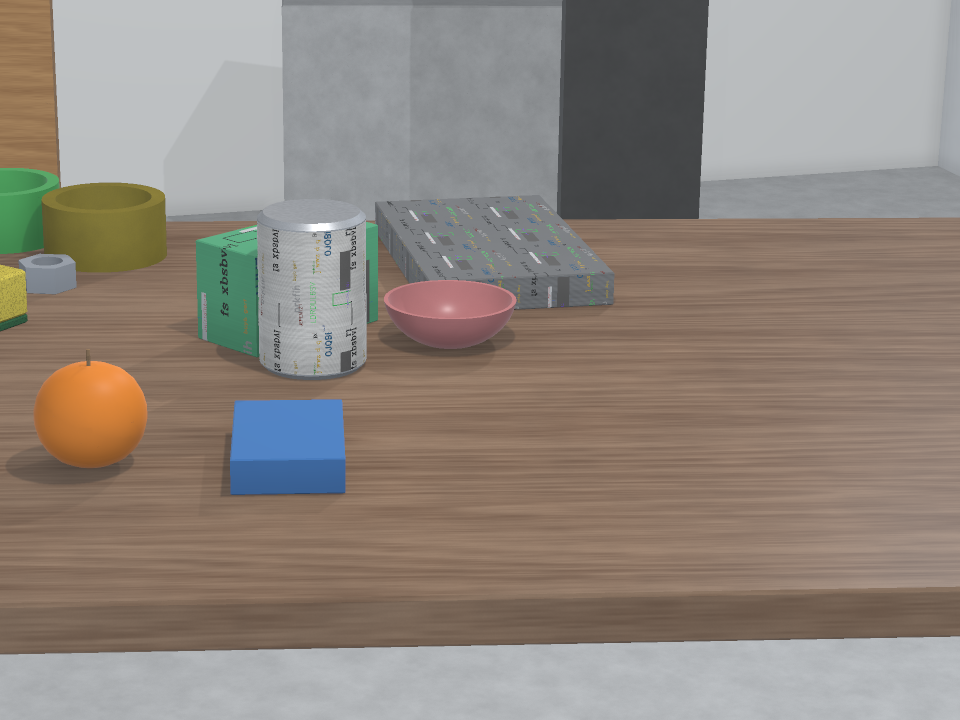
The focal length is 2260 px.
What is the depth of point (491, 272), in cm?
170.0
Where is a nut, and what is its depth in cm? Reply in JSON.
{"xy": [49, 273], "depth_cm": 171.3}
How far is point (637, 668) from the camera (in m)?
3.151
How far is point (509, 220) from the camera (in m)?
1.842
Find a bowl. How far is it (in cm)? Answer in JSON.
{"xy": [449, 302], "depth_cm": 165.9}
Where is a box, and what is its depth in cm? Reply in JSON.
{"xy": [287, 447], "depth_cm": 135.5}
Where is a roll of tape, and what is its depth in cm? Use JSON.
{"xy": [106, 226], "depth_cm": 176.4}
